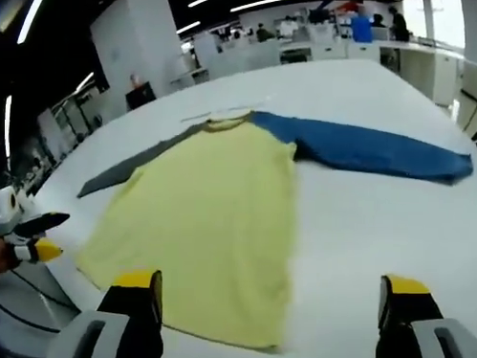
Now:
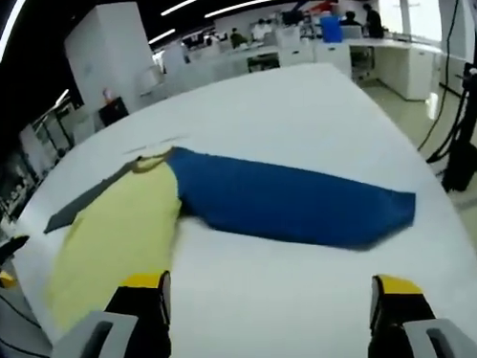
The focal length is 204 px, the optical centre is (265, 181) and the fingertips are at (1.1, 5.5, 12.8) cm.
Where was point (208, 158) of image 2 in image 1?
[298, 120]
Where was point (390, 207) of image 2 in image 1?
[456, 159]
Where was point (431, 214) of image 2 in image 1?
out of view
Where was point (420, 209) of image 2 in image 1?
[475, 166]
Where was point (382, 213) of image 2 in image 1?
[450, 163]
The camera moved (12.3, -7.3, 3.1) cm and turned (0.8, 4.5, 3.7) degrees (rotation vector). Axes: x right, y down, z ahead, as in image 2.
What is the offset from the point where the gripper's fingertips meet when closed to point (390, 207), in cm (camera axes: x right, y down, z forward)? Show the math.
Same point in image 1: (456, 159)
Lens distortion: too large to triangulate
Estimated depth ≈ 18.5 cm
Right of the camera ≈ 13.2 cm
Down from the camera ≈ 2.7 cm
From the fingertips = (right, down, depth) - fingertips = (13.2, 2.7, 18.5) - (1.1, 5.5, 12.8) = (12.1, -2.8, 5.7) cm
Between the fingers? no
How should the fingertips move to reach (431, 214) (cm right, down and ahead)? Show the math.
Same point in image 1: out of view, so can't triangulate
Estimated depth ≈ 16.8 cm
Right of the camera ≈ 18.3 cm
Down from the camera ≈ 3.7 cm
From the fingertips = (right, down, depth) - fingertips = (18.3, 3.7, 16.8) - (1.1, 5.5, 12.8) = (17.2, -1.8, 4.0) cm
Between the fingers? no
